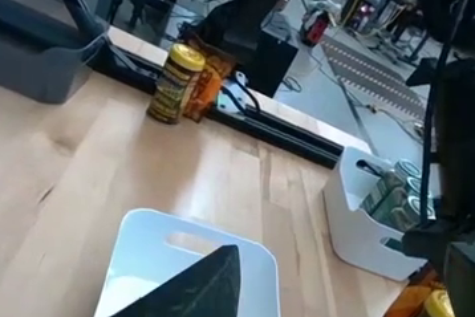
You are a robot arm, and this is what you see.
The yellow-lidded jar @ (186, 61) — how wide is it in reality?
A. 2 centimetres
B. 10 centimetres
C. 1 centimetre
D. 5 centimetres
D

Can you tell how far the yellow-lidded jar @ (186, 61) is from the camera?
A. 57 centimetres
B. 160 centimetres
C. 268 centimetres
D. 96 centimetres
A

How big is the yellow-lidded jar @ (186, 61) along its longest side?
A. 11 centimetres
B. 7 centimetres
A

